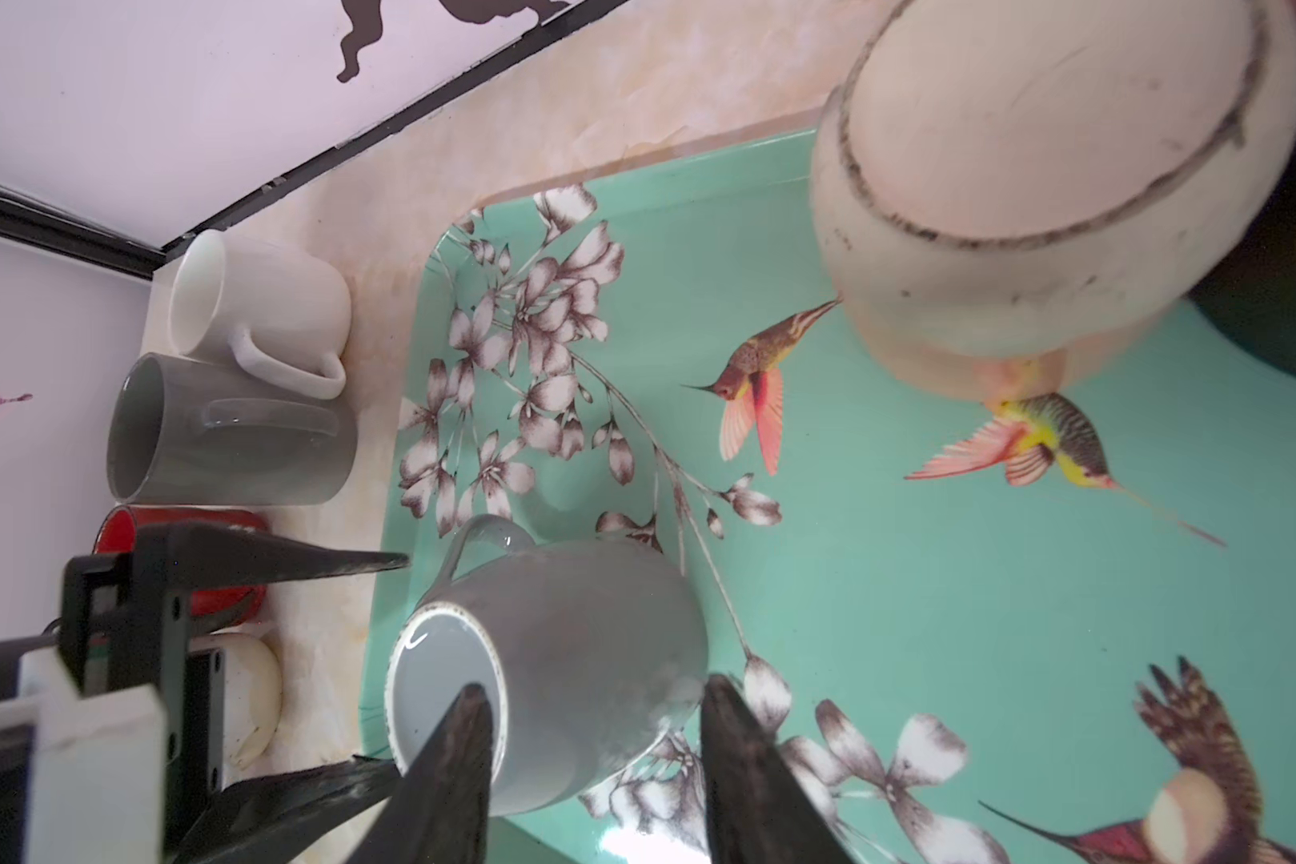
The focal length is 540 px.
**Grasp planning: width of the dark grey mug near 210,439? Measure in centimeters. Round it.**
Side to side, the width of the dark grey mug near 210,439 is about 8 centimeters.

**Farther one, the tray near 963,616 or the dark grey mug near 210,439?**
Of the tray near 963,616 and the dark grey mug near 210,439, the more remote from the camera is the dark grey mug.

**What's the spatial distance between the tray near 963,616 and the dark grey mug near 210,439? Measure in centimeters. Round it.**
As the crow flies, the tray near 963,616 to the dark grey mug near 210,439 is 36 centimeters.

